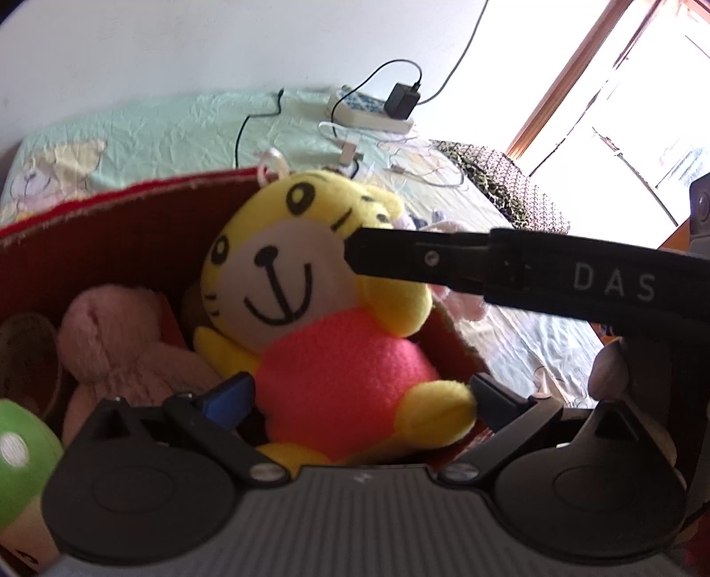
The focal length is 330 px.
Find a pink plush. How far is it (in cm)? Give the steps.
Location: (338, 407)
Endpoints: (314, 322), (371, 446)
Size in the image = sqrt((371 - 314)^2 + (446 - 322)^2) = 136 px
Physical size: about 6.2 cm
Distance from the camera = focal length * physical size / size in the image = 330 * 6.2 / 136 = 15.0 cm
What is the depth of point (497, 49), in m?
0.747
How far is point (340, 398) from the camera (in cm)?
13.9
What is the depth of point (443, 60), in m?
0.702
